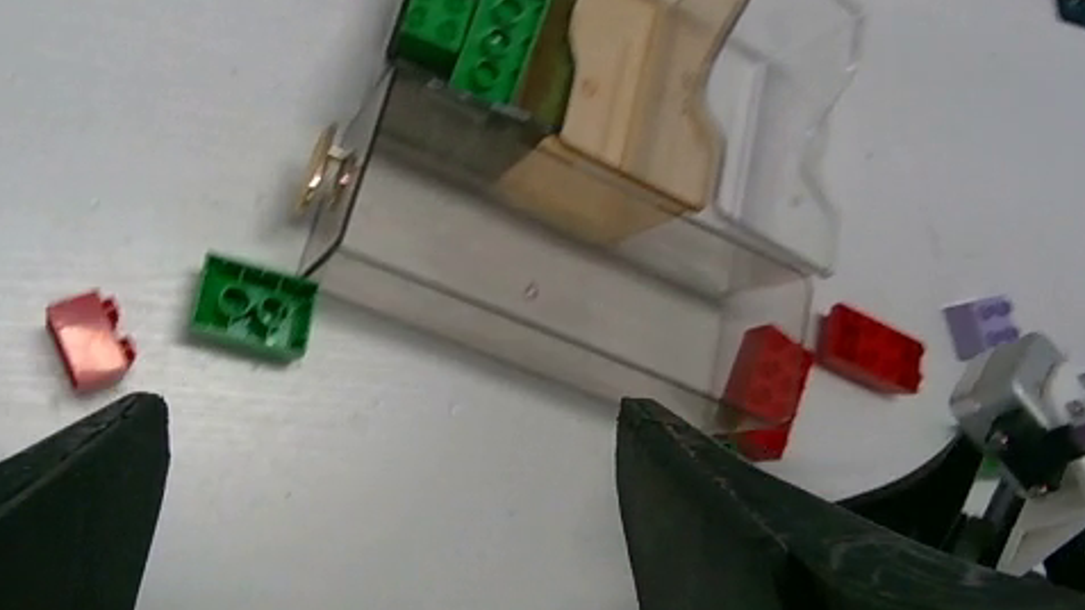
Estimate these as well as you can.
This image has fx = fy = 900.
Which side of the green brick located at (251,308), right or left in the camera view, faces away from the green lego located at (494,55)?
left
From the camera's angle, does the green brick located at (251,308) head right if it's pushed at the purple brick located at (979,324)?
yes
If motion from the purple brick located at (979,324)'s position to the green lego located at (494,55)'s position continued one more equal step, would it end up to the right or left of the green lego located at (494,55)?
left
